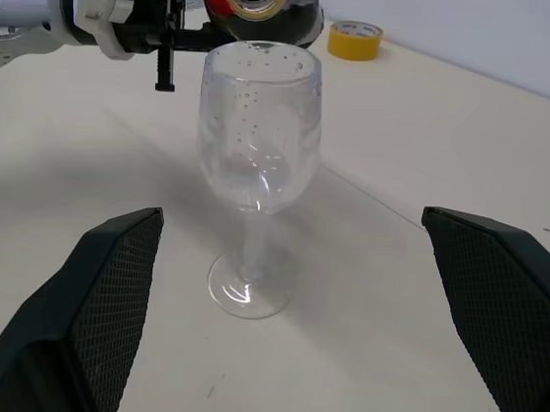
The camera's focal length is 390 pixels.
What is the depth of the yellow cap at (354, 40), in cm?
66.9
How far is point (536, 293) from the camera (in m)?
0.063
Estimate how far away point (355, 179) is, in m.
0.407
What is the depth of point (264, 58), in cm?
19.7
